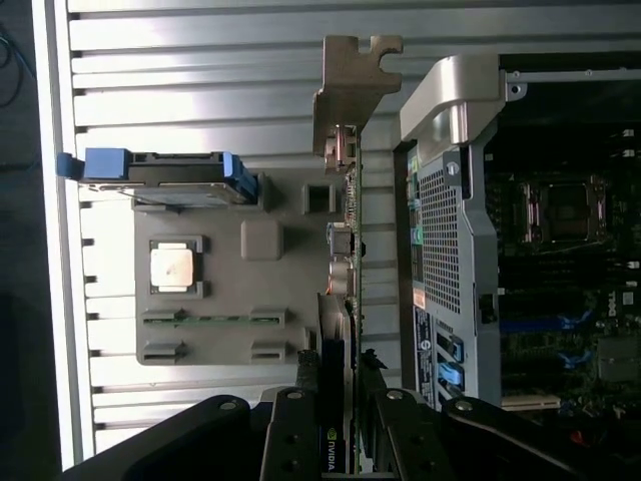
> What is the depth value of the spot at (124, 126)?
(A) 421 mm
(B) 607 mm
(A) 421 mm
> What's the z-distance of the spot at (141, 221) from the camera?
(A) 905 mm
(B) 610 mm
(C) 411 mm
(C) 411 mm
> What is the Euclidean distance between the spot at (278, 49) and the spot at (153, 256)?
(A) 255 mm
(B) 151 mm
(A) 255 mm
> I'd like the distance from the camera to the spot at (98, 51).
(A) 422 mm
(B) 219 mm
(A) 422 mm
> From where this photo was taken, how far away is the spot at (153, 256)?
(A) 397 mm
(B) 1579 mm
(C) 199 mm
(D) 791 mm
(A) 397 mm
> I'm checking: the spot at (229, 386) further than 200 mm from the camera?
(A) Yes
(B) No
(A) Yes
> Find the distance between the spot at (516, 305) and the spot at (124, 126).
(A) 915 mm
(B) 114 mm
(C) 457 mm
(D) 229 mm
(C) 457 mm
